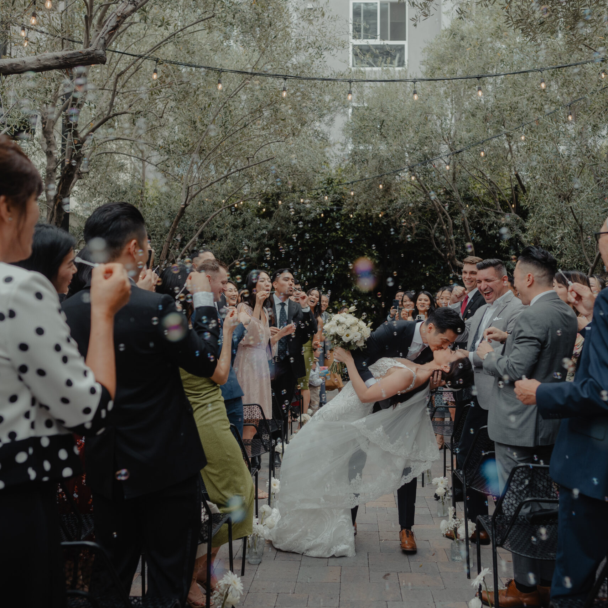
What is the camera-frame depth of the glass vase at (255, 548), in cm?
449.6
